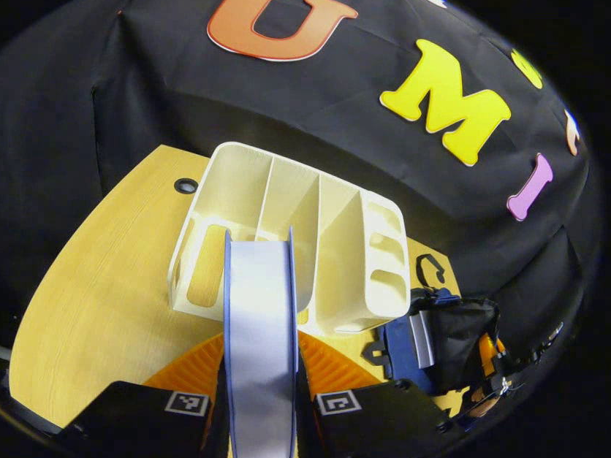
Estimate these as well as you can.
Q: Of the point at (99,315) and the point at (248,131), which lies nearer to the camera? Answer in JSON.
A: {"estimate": "point at (99,315)"}
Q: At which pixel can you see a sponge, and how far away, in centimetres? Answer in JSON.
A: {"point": null, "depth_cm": null}
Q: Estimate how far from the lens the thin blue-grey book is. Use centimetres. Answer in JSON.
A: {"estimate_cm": 10.7}
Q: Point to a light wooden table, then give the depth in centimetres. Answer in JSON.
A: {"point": [106, 301], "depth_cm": 22.0}
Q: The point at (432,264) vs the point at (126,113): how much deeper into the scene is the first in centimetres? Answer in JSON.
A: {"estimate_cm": 32.6}
